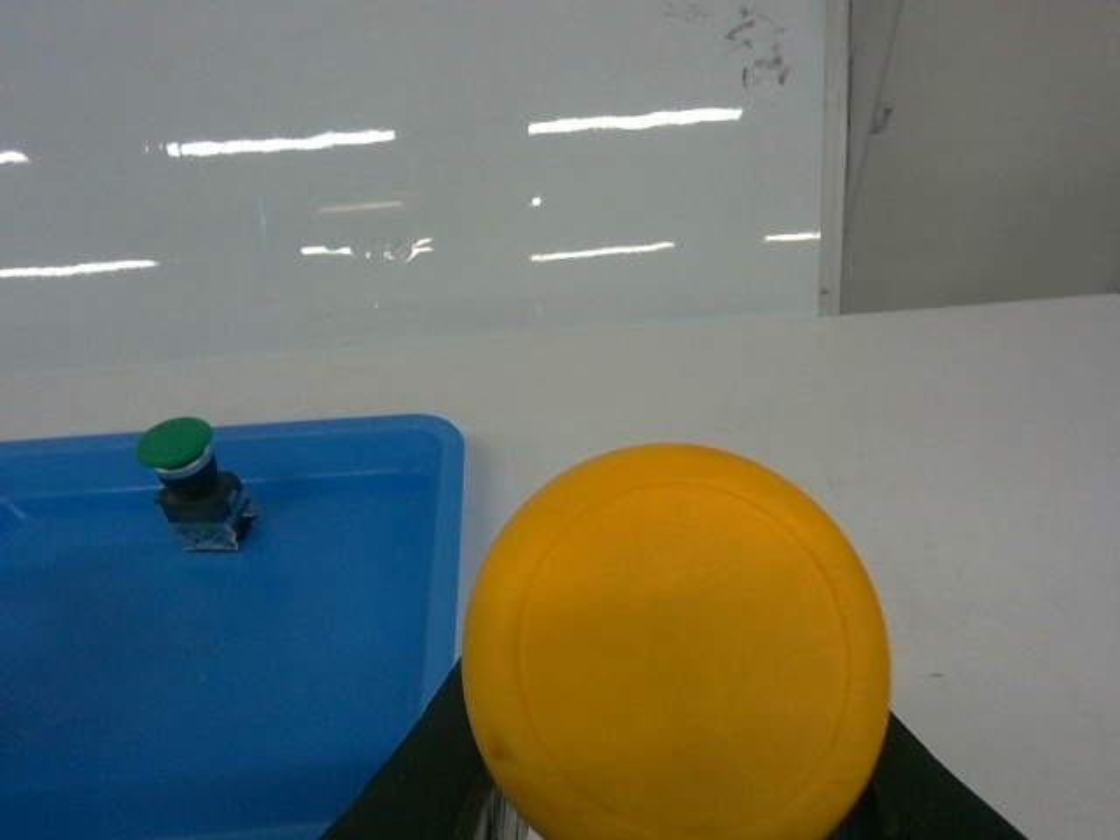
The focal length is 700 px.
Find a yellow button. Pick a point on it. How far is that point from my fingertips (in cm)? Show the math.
Where the fingertips would meet: pixel (634, 595), depth ≈ 10.1 cm
Yellow button: pixel (678, 665), depth ≈ 6.3 cm
Ahead = object depth - fingertip depth = 6.3 - 10.1 = -3.8 cm
Right of the fingertips ≈ 0.1 cm
Down from the fingertips ≈ -0.2 cm
Distance = √(ahead² + right² + down²) = √((-3.8)² + 0.1² + (-0.2)²) = 3.8 cm
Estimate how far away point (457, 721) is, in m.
0.07
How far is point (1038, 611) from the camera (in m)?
0.38
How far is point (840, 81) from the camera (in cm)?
57.5
